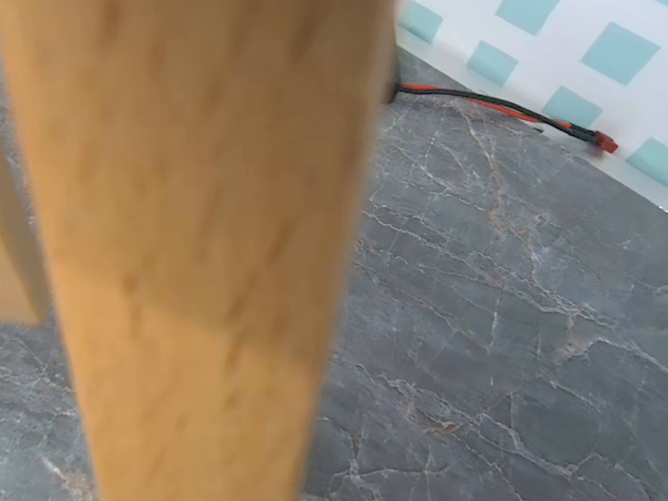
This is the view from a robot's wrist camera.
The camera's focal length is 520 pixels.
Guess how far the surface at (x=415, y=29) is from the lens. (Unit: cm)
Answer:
42.7 cm
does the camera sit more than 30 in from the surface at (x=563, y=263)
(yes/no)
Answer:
No
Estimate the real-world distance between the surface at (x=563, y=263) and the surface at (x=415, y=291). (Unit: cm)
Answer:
9.5 cm
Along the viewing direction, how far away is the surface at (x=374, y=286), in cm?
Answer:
32.6 cm
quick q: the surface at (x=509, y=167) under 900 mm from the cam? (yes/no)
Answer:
Yes
